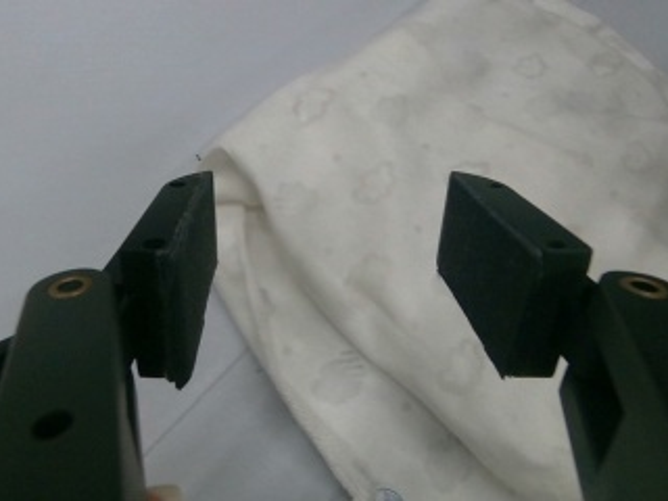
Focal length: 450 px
Q: How far is the spot at pixel 213,61 from where the picture was taken, in inches? Tell me briefly.
A: About 8.4 inches.
Q: Tell me the distance from the viewpoint to the spot at pixel 610,92. I need it in inches. Tell me briefly.
A: It's 9.7 inches away.
Q: How much distance separates the camera from the spot at pixel 226,439, in inches? Tell me briefly.
A: Roughly 5.7 inches.
Q: Along the viewing direction, how far away is the spot at pixel 378,247, in inches? Tell me briefly.
A: Depth: 6.8 inches.
Q: How far away from the viewer does the spot at pixel 40,322 sit, in inches? Tell me briefly.
A: Roughly 2.6 inches.
